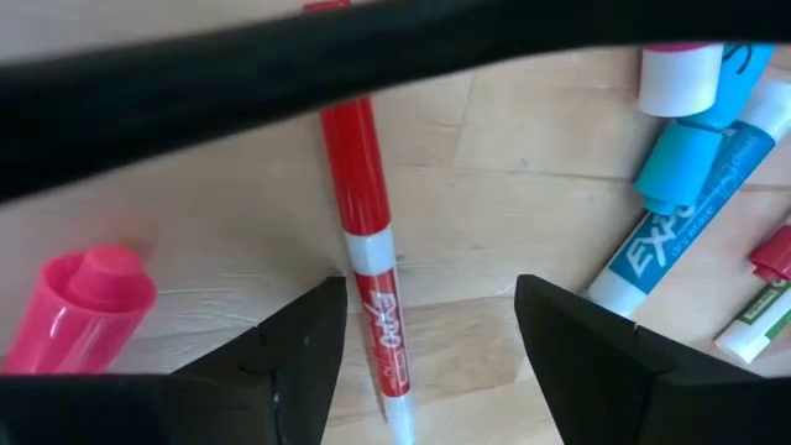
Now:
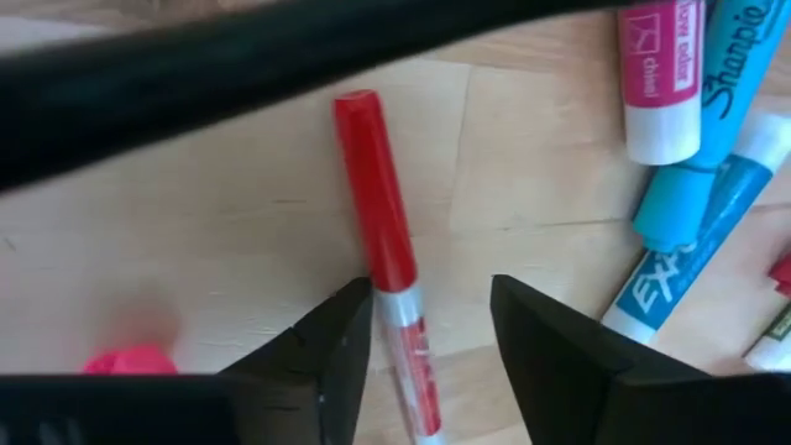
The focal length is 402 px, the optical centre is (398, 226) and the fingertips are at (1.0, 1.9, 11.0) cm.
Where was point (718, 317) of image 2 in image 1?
[699, 294]
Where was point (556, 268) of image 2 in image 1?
[554, 224]
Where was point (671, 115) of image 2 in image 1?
[690, 62]
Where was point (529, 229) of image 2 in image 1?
[532, 175]
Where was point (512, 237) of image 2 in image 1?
[514, 182]
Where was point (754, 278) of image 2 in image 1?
[735, 260]
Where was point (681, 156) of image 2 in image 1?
[695, 107]
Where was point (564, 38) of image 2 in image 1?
out of view
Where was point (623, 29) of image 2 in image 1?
out of view
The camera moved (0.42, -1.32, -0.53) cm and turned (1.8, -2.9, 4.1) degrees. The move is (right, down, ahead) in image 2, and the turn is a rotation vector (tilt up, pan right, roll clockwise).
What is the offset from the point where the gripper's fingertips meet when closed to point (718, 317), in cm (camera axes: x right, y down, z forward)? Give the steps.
Same point in image 1: (699, 294)
Lens distortion: small
Corrected for the turn = (699, 294) rotated by (-1.8, 2.9, -4.1) degrees = (739, 287)
Disparity in y = 287 - 317 = -30 px
Pixels from centre = 287 - 226 = 61 px
Depth = (focal length * move down - pixels from centre * move ahead) / disparity = (402 * (-1.32) - 61 * (-0.53)) / (-30) = (-530.64 - (-32.33)) / (-30) = -498.31 / (-30) = 16.6 cm
Right of the camera: about 13.4 cm
Down from the camera: about 3.8 cm
From the fingertips = (right, down, depth) - fingertips = (13.4, 3.8, 16.6) - (1.0, 1.9, 11.0) = (12.4, 1.9, 5.6) cm
Between the fingers? no
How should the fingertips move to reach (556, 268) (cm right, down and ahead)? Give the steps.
Same point in image 1: (554, 224)
Lens distortion: small
Corrected for the turn = (554, 224) rotated by (-1.8, 2.9, -4.1) degrees = (578, 225)
Disparity in y = 225 - 268 = -43 px
Pixels from centre = 225 - 226 = -1 px
Depth = (focal length * move down - pixels from centre * move ahead) / disparity = (402 * (-1.32) - (-1) * (-0.53)) / (-43) = (-530.64 - 0.53) / (-43) = -531.17 / (-43) = 12.4 cm
Right of the camera = (x - centre x) * depth / focal length = (556 - 398) * 12.4 / 402 = 4.9 cm
Down from the camera = (y - centre y) * depth / focal length = (268 - 226) * 12.4 / 402 = 1.3 cm
From the fingertips = (right, down, depth) - fingertips = (4.9, 1.3, 12.4) - (1.0, 1.9, 11.0) = (3.9, -0.6, 1.4) cm
Between the fingers? no
